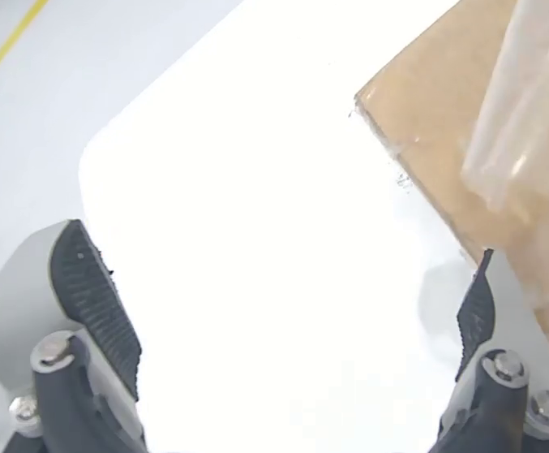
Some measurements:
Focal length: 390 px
Depth-wise, of the spot at x=172, y=118 and the spot at x=469, y=229, the nearer is the spot at x=469, y=229.
The straight-line distance between the spot at x=469, y=229 and the spot at x=336, y=427 is 254 millimeters.
The actual distance between the spot at x=47, y=2 and the spot at x=491, y=433 is close to 2574 millimeters.
From where the picture was taken, the spot at x=491, y=433 is about 68 millimeters away.
The camera is separated from the spot at x=336, y=427 by 327 millimeters.
